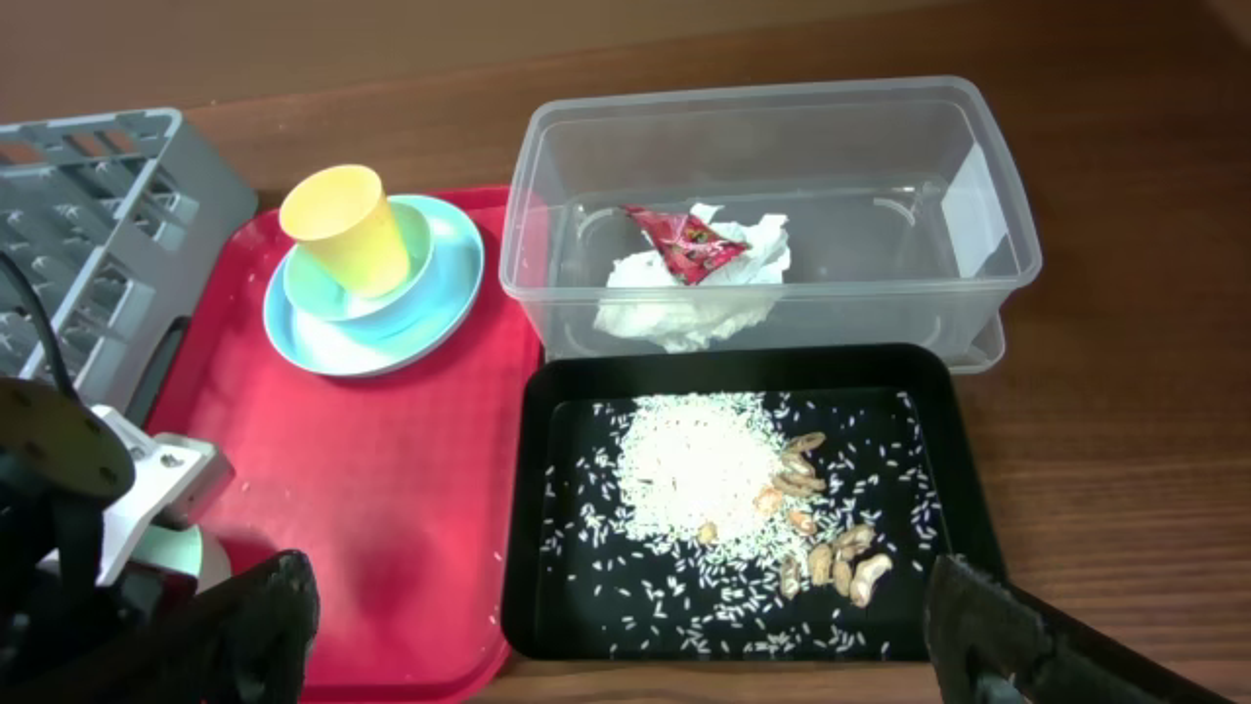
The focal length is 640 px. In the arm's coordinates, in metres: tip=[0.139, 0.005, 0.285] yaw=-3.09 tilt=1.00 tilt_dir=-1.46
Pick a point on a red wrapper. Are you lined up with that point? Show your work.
Red wrapper: at (692, 247)
Spot straight below the gripper: below the picture
Gap right in the picture ≈ 0.026 m
Gap up in the picture ≈ 0.284 m
Picture right, in the arm's axes = (cos(yaw), sin(yaw)) = (cos(-3.09), sin(-3.09)) = (-0.999, -0.052)
Picture up, in the arm's axes = (-sin(yaw), cos(yaw)) = (0.052, -0.999)
Move = gap right × picture right + gap up × picture up = 0.026 × (-0.999, -0.052) + 0.284 × (0.052, -0.999) = (-0.011, -0.285) m
Goal = tip + move = (0.139, 0.005) + (-0.011, -0.285) = (0.128, -0.280) m
Distance to move = √((-0.011)² + (-0.285)²) = 0.285 m
Lined up (within 0.02 m)? 0.285 ≥ 0.02, so no
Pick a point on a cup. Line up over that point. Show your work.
Cup: at (337, 218)
Spot straight below the gripper: below the picture
Gap right in the picture ≈ -0.230 m
Gap up in the picture ≈ 0.305 m
Picture right, in the arm's axes = (cos(yaw), sin(yaw)) = (cos(-3.09), sin(-3.09)) = (-0.999, -0.052)
Picture up, in the arm's axes = (-sin(yaw), cos(yaw)) = (0.052, -0.999)
Move = gap right × picture right + gap up × picture up = -0.230 × (-0.999, -0.052) + 0.305 × (0.052, -0.999) = (0.246, -0.293) m
Goal = tip + move = (0.139, 0.005) + (0.246, -0.293) = (0.385, -0.288) m
Distance to move = √(0.246² + (-0.293)²) = 0.383 m
Lined up already (within 0.02 m)? 0.383 ≥ 0.02, so no
